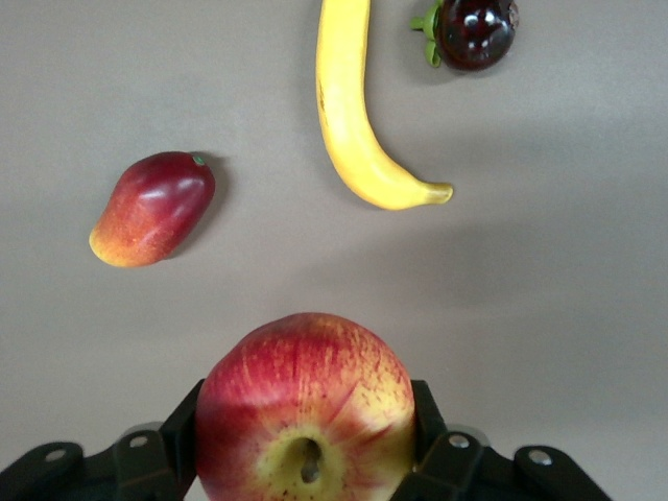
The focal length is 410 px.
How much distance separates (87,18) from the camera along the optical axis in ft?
1.069

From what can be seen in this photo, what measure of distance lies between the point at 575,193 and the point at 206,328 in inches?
14.02

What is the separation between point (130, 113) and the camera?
344 mm

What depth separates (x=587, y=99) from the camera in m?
0.322

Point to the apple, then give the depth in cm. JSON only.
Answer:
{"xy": [305, 412], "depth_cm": 11.6}

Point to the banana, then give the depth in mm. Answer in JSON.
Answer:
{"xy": [355, 115], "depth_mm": 300}

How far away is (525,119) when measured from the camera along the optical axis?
32.8 cm

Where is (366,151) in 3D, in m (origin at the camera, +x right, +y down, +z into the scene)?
(0.022, -0.078, 0.307)

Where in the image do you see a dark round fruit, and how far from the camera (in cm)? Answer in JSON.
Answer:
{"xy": [476, 32], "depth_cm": 27.1}

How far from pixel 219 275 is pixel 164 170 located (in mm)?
112

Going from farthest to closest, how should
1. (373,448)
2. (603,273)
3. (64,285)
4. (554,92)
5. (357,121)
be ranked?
(64,285) → (603,273) → (554,92) → (357,121) → (373,448)

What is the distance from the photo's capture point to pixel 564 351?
1.242ft

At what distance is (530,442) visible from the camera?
1.333 feet

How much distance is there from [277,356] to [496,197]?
0.283m

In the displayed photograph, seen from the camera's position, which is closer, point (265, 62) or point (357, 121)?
point (357, 121)

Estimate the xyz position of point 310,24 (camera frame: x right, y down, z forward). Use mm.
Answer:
(-21, -183, 320)

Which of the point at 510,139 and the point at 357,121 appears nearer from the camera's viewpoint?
the point at 357,121

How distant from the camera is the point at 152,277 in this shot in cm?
38.2

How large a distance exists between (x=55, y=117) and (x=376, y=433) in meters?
0.385

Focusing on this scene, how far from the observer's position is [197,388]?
0.142 m

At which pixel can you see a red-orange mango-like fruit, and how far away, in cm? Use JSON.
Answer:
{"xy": [153, 208], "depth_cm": 30.8}
